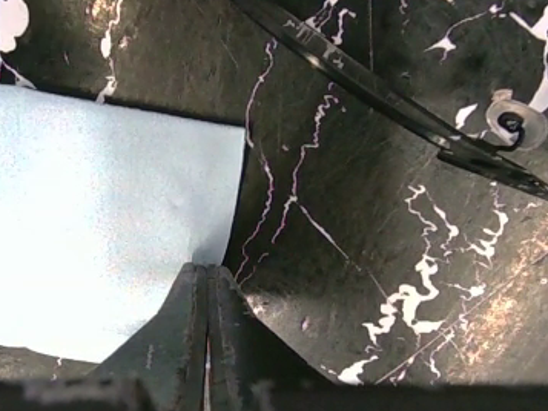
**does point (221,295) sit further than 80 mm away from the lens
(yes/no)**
yes

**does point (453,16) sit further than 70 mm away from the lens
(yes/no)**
yes

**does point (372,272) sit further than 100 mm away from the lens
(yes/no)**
yes

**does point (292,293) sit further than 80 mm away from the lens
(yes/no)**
yes

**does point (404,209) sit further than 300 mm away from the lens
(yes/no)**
no

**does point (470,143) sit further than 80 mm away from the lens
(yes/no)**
yes

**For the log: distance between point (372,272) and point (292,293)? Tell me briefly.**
approx 20 mm

